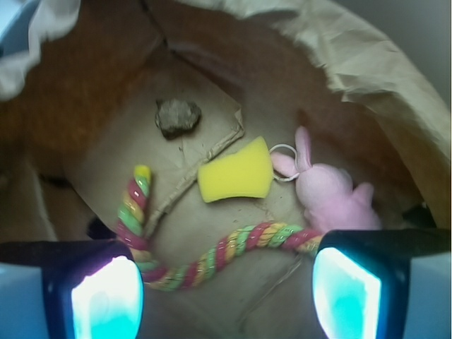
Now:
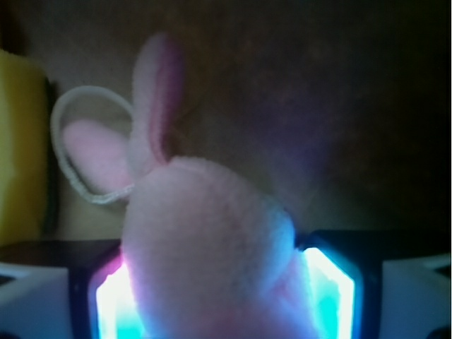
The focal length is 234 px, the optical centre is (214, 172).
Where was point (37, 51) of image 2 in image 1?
[251, 128]
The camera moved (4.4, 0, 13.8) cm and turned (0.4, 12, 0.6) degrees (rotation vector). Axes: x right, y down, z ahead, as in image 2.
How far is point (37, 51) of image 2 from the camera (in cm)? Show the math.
Match in image 1: (251, 128)
Lens distortion: too large to triangulate
Depth by eye: about 6.7 cm
